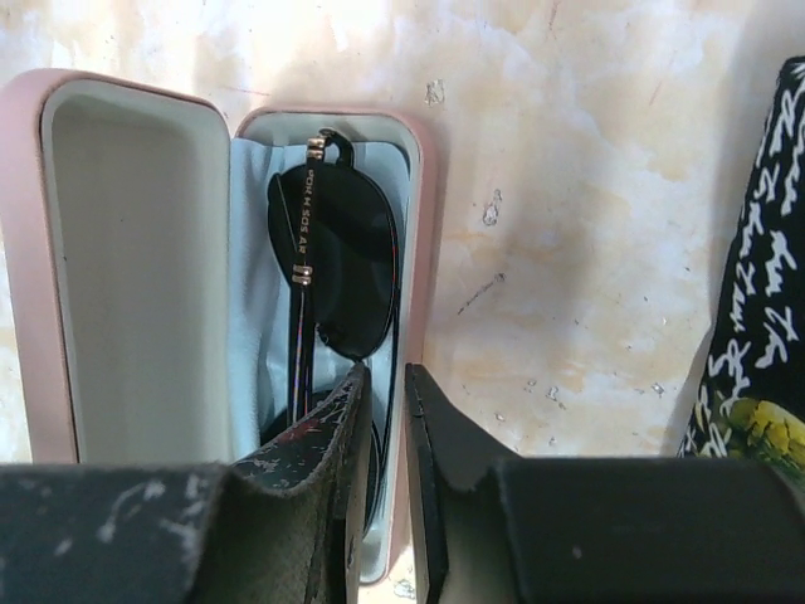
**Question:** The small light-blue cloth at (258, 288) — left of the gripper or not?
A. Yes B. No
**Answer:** A

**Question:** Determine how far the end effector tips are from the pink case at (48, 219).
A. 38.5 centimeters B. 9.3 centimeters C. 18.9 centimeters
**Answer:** B

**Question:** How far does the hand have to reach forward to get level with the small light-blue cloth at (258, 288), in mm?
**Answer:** 25 millimeters.

